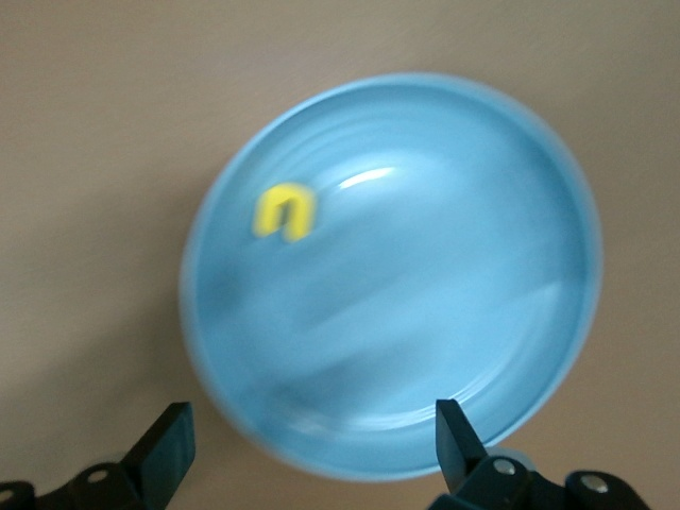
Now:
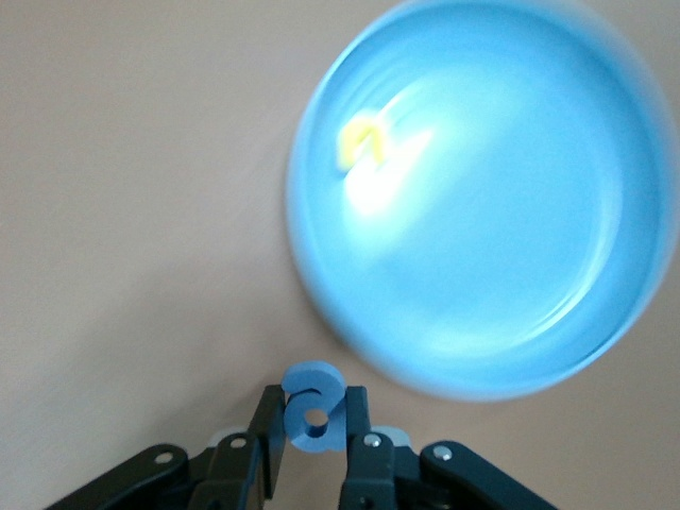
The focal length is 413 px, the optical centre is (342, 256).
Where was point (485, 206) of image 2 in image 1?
[403, 293]
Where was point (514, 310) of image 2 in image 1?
[405, 396]
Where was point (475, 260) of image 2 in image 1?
[379, 343]
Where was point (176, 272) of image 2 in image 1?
[72, 297]
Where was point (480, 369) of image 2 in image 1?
[354, 445]
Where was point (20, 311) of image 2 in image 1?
out of view
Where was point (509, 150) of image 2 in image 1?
[445, 242]
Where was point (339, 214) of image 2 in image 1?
[248, 275]
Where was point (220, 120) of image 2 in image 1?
[140, 149]
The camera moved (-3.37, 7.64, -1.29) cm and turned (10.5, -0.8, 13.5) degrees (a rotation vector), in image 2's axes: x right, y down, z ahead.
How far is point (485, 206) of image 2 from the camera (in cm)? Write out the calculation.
Same point in image 1: (403, 293)
Lens distortion: small
With the camera's turn undone = (403, 293) rotated by (-10.5, 0.8, -13.5) degrees = (427, 354)
Shift in y = 354 − 206 = 148 px
Pixels from centre = 354 − 256 = 98 px
Depth = (focal length × move down − pixels from centre × move ahead) ÷ shift = (413 × 7.64 − 98 × (-1.29)) ÷ 148 = (3155.32 − (-126.42)) ÷ 148 = 3281.74 ÷ 148 = 22.2 cm
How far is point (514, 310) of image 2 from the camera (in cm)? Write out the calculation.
Same point in image 1: (405, 396)
Lens distortion: small
With the camera's turn undone = (405, 396) rotated by (-10.5, 0.8, -13.5) degrees = (459, 465)
Shift in y = 465 − 310 = 155 px
Pixels from centre = 465 − 256 = 209 px
Depth = (focal length × move down − pixels from centre × move ahead) ÷ shift = (413 × 7.64 − 209 × (-1.29)) ÷ 155 = (3155.32 − (-269.61)) ÷ 155 = 3424.93 ÷ 155 = 22.1 cm
